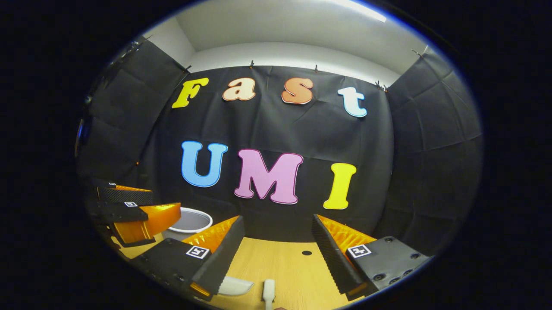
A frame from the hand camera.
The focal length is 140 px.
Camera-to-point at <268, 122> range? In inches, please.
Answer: 19.0 inches
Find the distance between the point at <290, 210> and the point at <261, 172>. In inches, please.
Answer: 7.0 inches
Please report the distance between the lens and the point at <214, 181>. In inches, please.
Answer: 18.5 inches
